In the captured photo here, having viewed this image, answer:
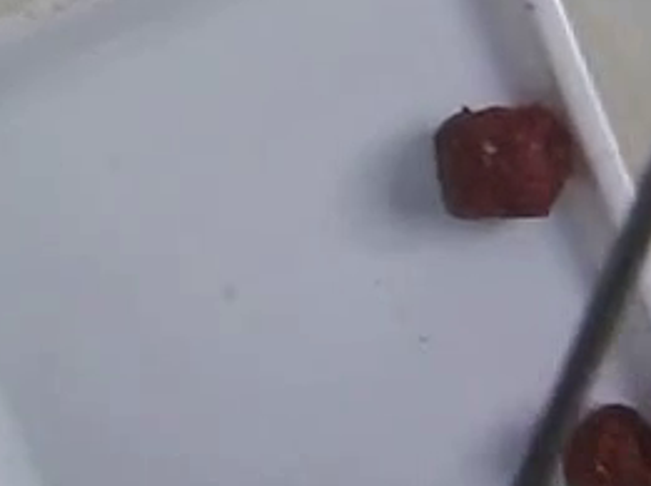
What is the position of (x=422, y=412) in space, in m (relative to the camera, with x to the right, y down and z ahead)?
(0.023, 0.040, 0.287)

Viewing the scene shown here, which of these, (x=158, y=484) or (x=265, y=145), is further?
(x=158, y=484)

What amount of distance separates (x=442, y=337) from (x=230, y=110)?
7.1 cm

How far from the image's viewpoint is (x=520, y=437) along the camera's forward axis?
28.0 centimetres

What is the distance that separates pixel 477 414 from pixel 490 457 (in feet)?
0.035

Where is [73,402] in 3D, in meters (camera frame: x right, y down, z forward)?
(-0.064, 0.041, 0.320)

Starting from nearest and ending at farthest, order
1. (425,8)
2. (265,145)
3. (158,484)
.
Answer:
(425,8)
(265,145)
(158,484)

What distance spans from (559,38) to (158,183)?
0.103 meters

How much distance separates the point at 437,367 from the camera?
28.2cm

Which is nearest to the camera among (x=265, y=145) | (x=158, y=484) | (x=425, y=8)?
(x=425, y=8)

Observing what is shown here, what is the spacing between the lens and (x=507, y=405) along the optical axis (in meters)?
0.279

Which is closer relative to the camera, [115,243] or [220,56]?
[220,56]

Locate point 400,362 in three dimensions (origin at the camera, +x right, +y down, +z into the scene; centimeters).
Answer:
(1.7, 2.8, 28.6)

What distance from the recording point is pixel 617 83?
253 mm

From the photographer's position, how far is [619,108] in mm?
254

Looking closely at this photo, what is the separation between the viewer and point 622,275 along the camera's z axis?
25.6 cm

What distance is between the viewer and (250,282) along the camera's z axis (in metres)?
0.293

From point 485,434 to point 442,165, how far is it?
68 millimetres

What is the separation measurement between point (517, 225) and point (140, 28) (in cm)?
9.7

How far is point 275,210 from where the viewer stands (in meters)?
0.286

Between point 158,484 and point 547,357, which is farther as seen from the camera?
point 158,484

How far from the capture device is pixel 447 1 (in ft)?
0.850

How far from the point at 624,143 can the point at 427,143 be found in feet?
0.140
